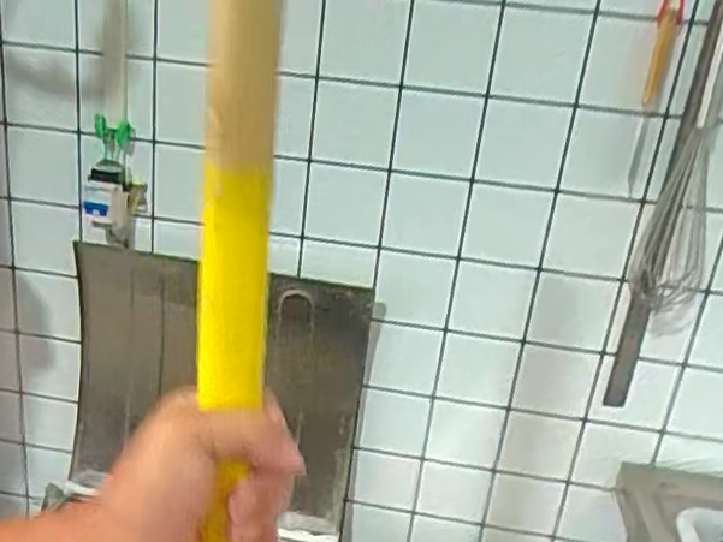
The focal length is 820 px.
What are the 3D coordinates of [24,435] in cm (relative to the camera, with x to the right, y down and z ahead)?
(-52.7, 25.7, 123.4)

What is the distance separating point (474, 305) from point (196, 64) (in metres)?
0.46

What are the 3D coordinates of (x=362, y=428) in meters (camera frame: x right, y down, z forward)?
(0.002, 0.222, 1.149)

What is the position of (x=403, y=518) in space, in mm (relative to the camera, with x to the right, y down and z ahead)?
(63, 369, 1209)

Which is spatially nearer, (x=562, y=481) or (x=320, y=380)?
(x=320, y=380)

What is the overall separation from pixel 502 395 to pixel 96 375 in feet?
1.92

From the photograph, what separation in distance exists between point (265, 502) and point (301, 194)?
66.7 cm

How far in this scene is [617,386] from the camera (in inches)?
44.05

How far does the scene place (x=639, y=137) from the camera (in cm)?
100.7

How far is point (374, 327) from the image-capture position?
1122 millimetres

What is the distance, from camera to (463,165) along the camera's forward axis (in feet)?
3.61

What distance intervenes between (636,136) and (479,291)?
25.7cm

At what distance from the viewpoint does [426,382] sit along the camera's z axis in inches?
45.54

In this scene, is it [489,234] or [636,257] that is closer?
[636,257]

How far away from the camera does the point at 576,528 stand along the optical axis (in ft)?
3.90

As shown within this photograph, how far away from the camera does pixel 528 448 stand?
1.15 meters

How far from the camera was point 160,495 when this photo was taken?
0.35 m

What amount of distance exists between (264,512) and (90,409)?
900 millimetres

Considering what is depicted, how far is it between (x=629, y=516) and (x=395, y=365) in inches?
15.30

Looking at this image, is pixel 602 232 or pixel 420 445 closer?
pixel 602 232

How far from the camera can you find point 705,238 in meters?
1.04
